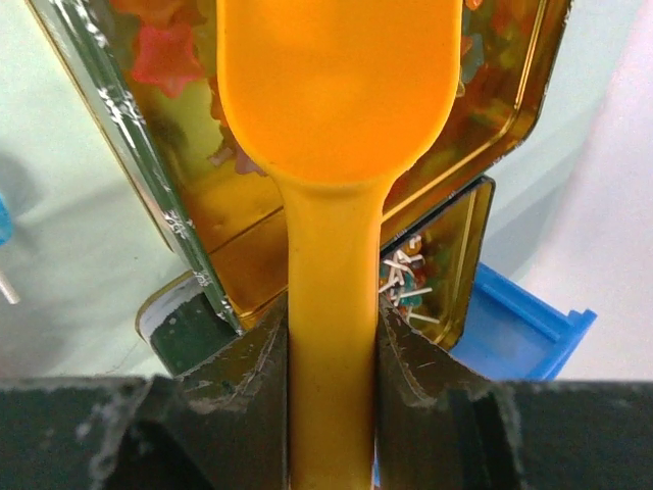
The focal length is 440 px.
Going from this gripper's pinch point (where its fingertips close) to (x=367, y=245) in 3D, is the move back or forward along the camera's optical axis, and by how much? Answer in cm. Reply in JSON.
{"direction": "back", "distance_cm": 4.3}

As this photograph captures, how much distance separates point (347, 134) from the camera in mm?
102

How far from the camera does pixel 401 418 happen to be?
0.07 meters

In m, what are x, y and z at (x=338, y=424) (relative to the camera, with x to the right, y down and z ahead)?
(0.003, 0.043, 0.106)

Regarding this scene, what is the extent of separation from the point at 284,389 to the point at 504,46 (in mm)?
184

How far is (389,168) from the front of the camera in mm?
101

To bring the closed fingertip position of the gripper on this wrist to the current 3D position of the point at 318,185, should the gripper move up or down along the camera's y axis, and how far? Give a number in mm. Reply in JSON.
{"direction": "up", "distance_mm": 32}

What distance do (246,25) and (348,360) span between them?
0.271ft

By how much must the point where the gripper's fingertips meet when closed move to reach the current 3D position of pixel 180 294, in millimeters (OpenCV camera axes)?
(-62, 2, 33)

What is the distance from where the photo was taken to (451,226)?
262mm

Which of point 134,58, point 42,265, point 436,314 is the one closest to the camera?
point 134,58

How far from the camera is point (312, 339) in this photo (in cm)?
10.6

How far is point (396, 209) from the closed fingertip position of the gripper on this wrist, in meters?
0.06

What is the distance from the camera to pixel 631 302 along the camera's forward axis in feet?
1.66

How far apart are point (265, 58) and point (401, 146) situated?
0.124 feet

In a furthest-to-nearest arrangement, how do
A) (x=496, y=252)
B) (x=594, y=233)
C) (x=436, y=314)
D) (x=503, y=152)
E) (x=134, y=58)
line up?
(x=594, y=233), (x=496, y=252), (x=436, y=314), (x=503, y=152), (x=134, y=58)

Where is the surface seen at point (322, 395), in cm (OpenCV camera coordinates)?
(-0.1, 3.6, 10.5)

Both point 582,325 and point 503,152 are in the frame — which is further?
point 582,325

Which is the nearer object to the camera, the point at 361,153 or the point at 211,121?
the point at 361,153

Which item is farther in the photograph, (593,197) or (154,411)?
(593,197)

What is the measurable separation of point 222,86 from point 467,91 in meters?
0.16

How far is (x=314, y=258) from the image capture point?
0.10 m

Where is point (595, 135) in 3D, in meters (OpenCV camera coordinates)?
(0.273, -0.111, 0.438)

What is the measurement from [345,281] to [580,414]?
0.247 feet

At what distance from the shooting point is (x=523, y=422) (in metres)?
0.03

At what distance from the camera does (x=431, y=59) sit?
0.333 feet
